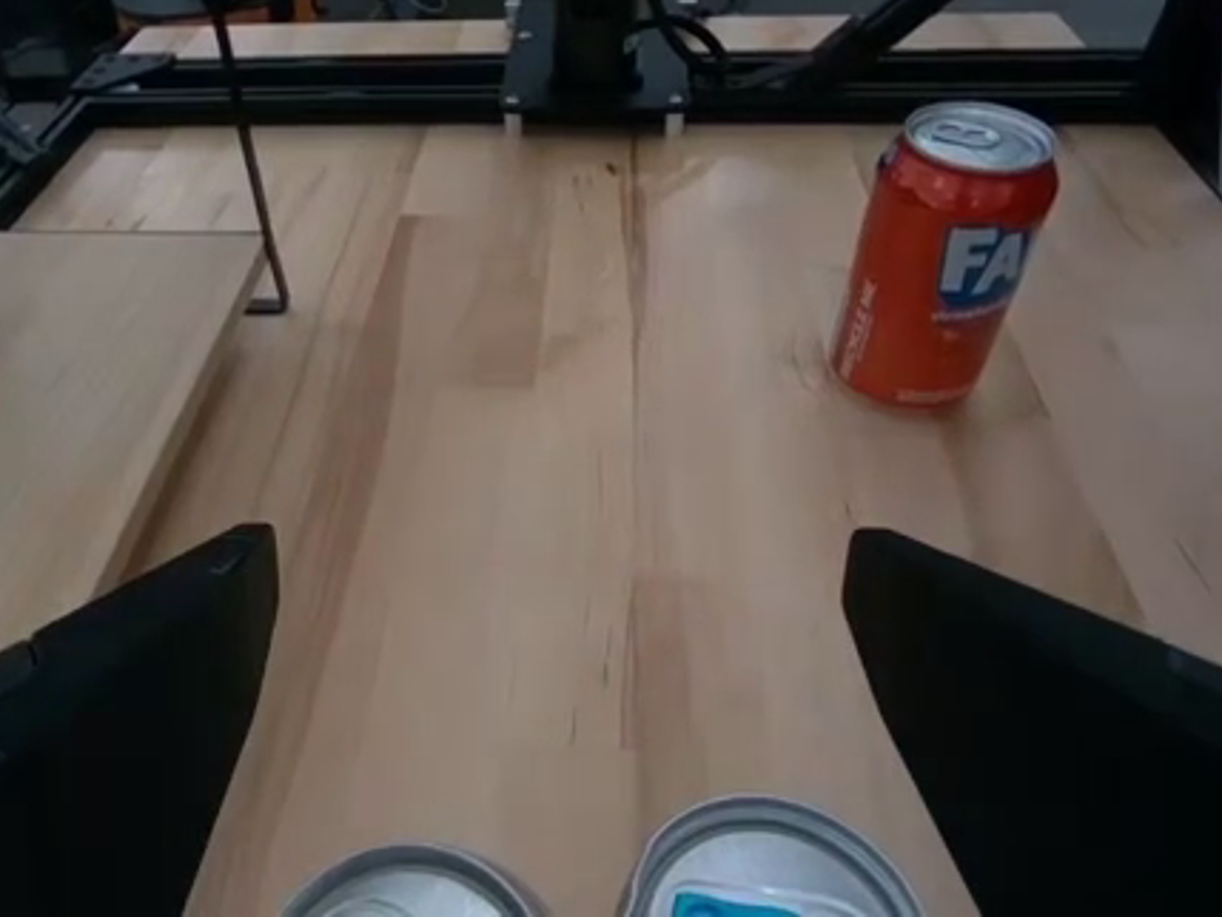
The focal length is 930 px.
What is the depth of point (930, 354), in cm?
39.0
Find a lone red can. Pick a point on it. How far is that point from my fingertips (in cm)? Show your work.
Where the fingertips would meet: pixel (573, 574), depth ≈ 11.0 cm
Lone red can: pixel (947, 252), depth ≈ 35.5 cm
Forward = object depth − fingertip depth = 35.5 − 11.0 = 24.5 cm
Right of the fingertips ≈ 16.8 cm
Down from the fingertips ≈ -8.2 cm
Straight-line distance = √(forward² + right² + down²) = √(24.5² + 16.8² + (-8.2)²) = 30.8 cm
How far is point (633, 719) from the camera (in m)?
0.319
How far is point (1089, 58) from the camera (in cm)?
62.0
